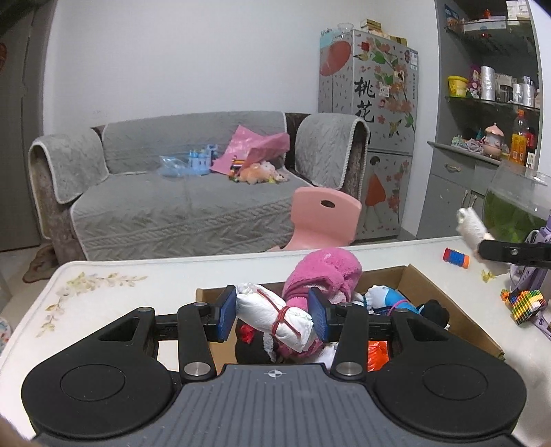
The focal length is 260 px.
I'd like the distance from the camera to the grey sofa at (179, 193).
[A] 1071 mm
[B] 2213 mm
A
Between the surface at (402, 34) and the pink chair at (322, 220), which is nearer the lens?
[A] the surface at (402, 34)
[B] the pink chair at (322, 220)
B
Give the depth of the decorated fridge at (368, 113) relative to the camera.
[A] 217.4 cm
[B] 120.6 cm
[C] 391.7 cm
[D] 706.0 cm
B
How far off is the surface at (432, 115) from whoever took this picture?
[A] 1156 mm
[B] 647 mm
A
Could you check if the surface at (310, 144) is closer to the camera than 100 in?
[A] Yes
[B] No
A
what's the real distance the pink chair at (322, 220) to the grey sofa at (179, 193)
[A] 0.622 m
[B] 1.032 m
A
